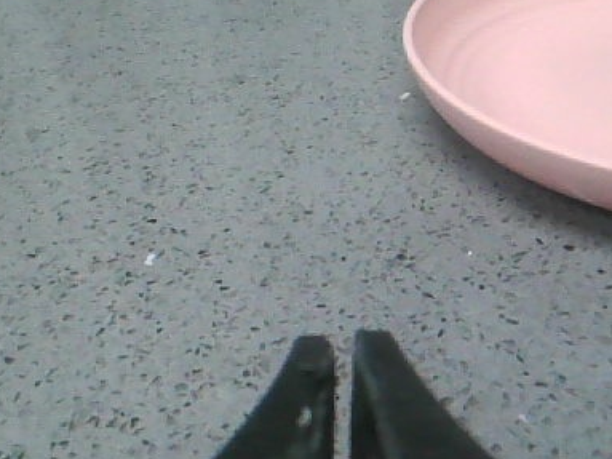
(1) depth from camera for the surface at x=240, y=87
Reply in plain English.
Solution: Around 308 millimetres.
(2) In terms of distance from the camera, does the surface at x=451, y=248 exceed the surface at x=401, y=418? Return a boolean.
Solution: True
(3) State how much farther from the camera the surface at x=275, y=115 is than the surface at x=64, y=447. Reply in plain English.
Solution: About 115 millimetres.
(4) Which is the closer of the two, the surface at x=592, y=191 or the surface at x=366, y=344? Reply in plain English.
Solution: The nearer one is the surface at x=366, y=344.
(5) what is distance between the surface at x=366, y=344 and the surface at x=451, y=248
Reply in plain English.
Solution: roughly 113 millimetres
